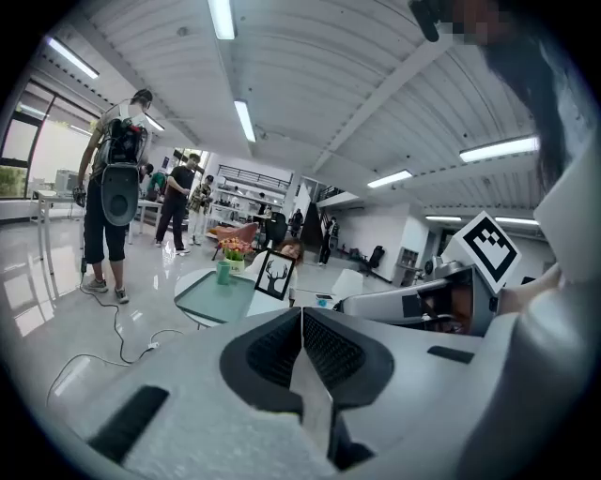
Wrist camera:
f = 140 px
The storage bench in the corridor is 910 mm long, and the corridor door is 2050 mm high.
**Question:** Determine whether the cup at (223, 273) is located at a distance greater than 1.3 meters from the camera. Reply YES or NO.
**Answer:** NO

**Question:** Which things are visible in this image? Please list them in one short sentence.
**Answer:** Several people, a low table, flowers, a framed deer picture, ceiling lights and a gripper are visible.

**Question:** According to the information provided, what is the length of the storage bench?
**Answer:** 910 mm

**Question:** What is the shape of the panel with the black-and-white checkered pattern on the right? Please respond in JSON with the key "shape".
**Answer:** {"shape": "square"}

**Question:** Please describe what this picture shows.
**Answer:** The picture is a wide-angle view past a gripper into a bright indoor workspace, where several people stand around and a small table holds flowers and a framed deer picture.

